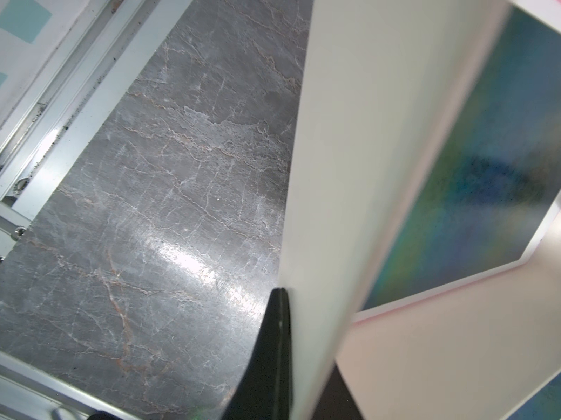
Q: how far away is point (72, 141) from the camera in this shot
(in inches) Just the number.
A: 7.8
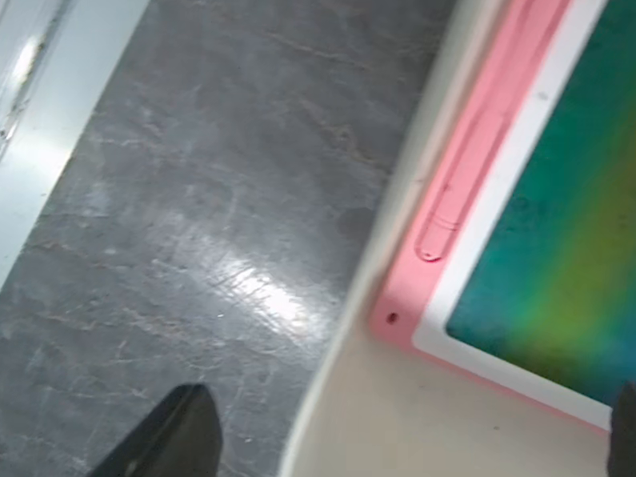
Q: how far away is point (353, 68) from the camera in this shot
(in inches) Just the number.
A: 6.5
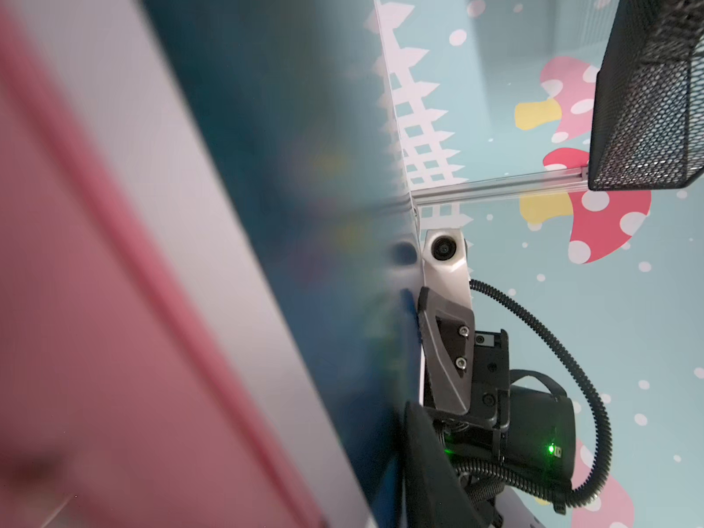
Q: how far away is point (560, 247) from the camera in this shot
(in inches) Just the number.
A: 24.3
